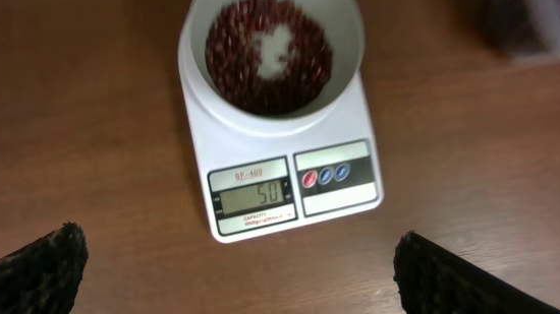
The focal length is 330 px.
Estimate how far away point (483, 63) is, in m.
0.33
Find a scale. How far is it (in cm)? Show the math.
Pixel: (288, 167)
Edge pixels: (187, 107), (359, 75)
Apparent size = √((359 - 187)² + (107 - 75)²) = 175 px
True size ≈ 13.6 cm
Depth = focal length · true size / apparent size = 330 · 13.6 / 175 = 25.6 cm
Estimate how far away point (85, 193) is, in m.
0.28
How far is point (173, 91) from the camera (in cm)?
29.9
